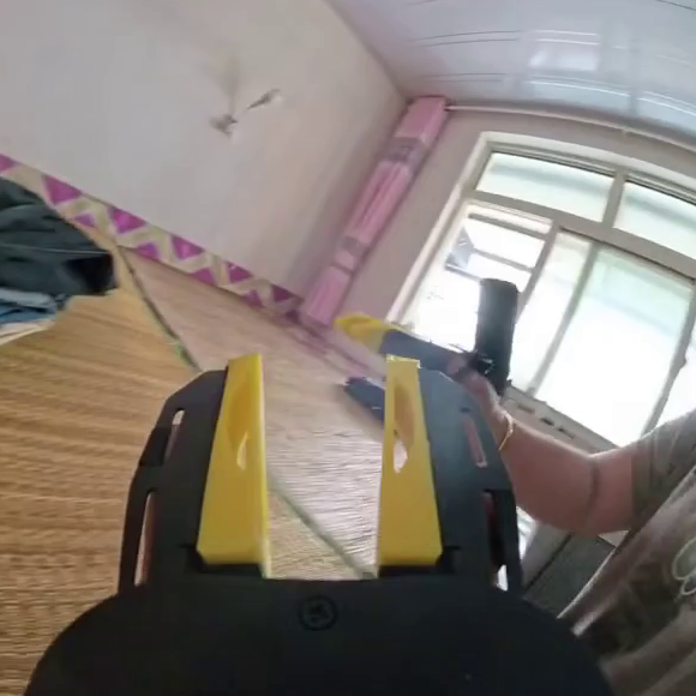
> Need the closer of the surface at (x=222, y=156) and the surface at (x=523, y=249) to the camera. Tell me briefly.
The nearer one is the surface at (x=222, y=156).
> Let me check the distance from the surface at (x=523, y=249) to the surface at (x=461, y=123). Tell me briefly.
Around 1.40 metres.
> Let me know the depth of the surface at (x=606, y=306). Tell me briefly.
Its depth is about 2.03 metres.
